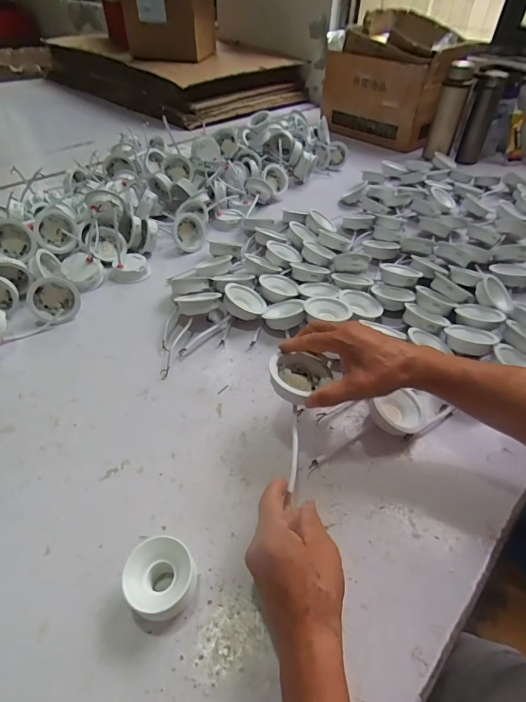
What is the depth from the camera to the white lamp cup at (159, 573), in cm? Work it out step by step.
Edge pixels: (159, 535), (159, 622)
True span across the view: about 7.5 cm
Apparent span = 622 - 535 = 87 px
Focal length: about 390 px
Distance = focal length * true span / apparent span = 390 * 7.5 / 87 = 33.6 cm
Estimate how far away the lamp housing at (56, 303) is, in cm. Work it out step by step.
Edge pixels: (26, 301), (80, 301)
True span across the view: about 8.6 cm
Apparent span = 80 - 26 = 54 px
Distance = focal length * true span / apparent span = 390 * 8.6 / 54 = 62.1 cm
